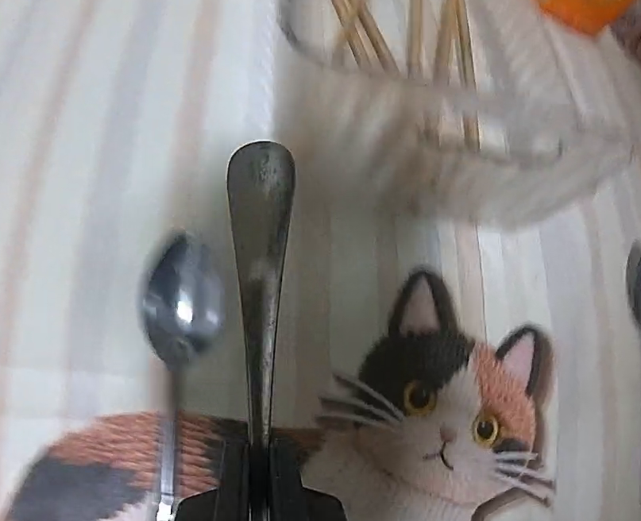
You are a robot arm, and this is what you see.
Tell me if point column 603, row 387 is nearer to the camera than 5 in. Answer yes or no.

No

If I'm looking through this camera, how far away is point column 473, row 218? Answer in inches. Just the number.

9.8

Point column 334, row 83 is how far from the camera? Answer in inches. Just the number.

5.7

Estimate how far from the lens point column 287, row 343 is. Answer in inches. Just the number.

8.5

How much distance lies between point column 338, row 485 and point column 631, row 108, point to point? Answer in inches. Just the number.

14.9

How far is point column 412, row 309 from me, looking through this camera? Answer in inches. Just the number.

9.2

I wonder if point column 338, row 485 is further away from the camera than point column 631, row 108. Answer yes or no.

No

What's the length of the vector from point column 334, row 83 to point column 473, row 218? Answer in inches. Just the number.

5.2

